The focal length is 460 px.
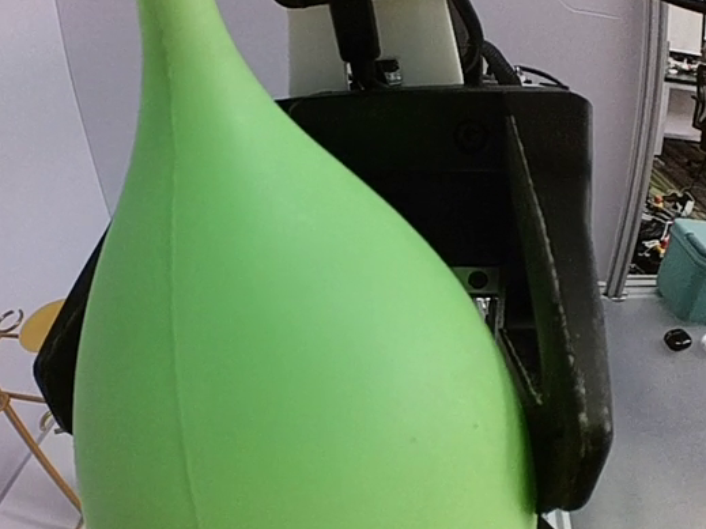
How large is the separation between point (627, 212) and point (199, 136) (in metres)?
0.891

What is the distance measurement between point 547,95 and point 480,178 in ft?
0.086

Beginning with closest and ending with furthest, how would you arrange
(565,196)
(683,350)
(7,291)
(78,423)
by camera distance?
(78,423) → (565,196) → (7,291) → (683,350)

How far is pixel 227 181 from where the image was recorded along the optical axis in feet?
0.196

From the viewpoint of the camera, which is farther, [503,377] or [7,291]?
[7,291]

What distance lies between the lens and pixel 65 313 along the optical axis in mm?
75

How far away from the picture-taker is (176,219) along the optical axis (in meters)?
0.058

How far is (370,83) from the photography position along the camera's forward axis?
11.8 centimetres

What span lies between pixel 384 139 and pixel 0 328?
0.768 meters

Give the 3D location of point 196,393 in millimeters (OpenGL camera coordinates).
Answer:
(-19, -16, -52)

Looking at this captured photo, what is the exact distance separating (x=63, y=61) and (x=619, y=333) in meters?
1.164

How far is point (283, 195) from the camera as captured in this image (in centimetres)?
6.1

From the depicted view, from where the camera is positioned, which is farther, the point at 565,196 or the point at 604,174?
the point at 604,174

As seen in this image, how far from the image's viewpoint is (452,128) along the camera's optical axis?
0.105 meters

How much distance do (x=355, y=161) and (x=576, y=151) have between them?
0.178ft

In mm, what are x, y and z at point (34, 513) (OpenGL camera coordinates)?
(-473, -373, -507)

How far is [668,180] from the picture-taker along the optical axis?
3.305 m

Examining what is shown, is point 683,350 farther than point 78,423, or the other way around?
point 683,350

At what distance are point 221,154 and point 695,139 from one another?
480.6 cm

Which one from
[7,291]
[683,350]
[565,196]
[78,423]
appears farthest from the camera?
[683,350]

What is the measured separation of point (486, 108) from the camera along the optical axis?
101 millimetres

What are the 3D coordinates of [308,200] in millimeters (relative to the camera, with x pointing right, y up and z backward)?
(-6, 9, -62)

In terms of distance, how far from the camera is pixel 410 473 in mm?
52
